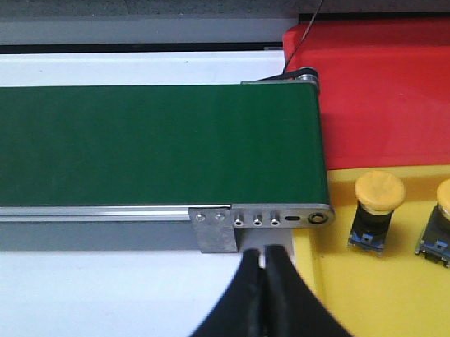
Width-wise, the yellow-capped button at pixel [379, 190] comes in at 1.4 inches.
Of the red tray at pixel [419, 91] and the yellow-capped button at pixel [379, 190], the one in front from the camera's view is the yellow-capped button.
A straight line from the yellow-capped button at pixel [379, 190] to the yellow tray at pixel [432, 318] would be 4.3 inches long.
